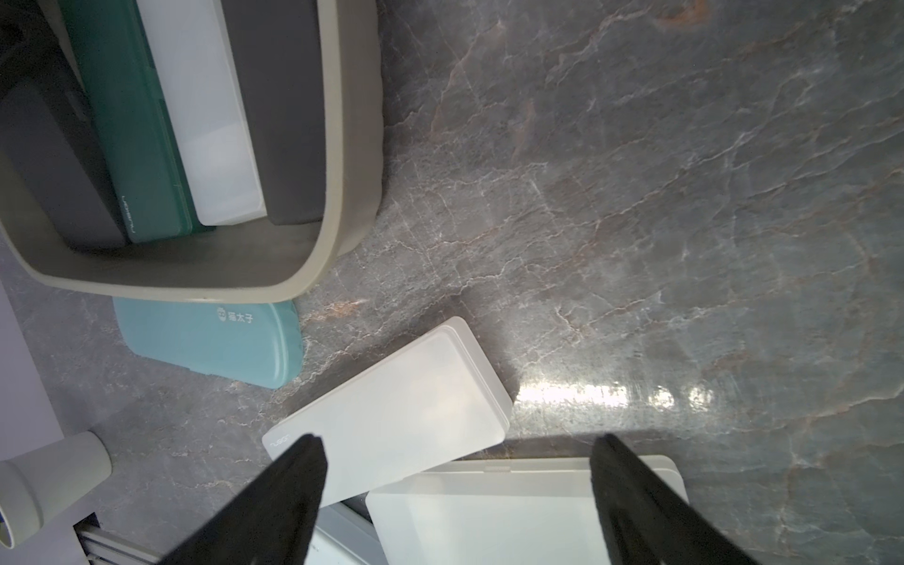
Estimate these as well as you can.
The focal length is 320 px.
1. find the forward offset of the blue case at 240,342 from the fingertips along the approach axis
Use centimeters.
13.5 cm
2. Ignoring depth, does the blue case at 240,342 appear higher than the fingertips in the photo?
yes
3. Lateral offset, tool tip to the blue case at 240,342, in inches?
left: 6.6 in
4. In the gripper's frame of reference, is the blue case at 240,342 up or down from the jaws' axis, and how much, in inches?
down: 2.6 in
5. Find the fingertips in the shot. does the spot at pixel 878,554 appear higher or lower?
lower
